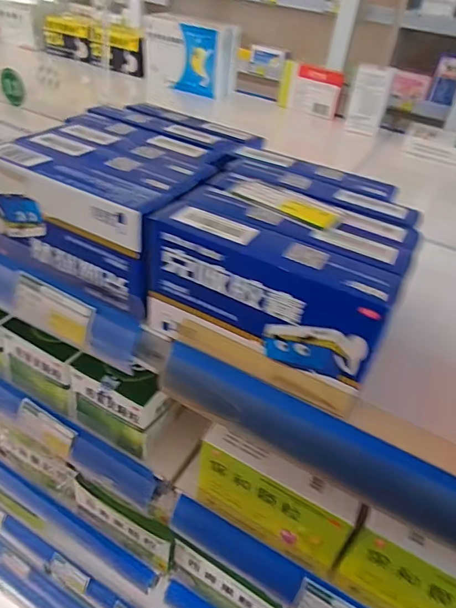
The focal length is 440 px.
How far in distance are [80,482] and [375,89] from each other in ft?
2.205

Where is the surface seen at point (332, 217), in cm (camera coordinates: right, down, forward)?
(6.3, -5.2, 26.8)

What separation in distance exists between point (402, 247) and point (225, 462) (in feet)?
0.660

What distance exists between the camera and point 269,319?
243 millimetres

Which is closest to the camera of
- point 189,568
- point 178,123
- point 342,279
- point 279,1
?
point 342,279

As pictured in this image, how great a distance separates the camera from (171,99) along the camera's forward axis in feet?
2.751

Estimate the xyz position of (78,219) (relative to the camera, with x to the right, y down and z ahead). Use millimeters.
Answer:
(-94, -53, 279)

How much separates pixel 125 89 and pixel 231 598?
0.863 meters

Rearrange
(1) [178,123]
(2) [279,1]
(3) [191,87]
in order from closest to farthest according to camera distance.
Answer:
(1) [178,123] → (3) [191,87] → (2) [279,1]

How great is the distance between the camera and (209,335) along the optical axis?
0.900 ft

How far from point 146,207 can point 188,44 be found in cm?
64.0

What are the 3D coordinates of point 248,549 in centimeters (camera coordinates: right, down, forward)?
(1.7, 20.9, 37.8)

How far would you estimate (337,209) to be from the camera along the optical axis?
0.286 meters

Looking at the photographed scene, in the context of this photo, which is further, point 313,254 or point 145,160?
point 145,160

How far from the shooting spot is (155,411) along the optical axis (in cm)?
39.5

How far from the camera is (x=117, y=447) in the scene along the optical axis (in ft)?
1.343

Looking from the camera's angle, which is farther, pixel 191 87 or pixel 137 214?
pixel 191 87

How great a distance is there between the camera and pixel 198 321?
0.896ft

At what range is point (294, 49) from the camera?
1.576 metres

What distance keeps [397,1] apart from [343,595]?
157.0 centimetres

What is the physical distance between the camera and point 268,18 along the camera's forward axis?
5.168 ft

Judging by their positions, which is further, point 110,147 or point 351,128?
point 351,128

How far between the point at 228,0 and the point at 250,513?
6.028 ft
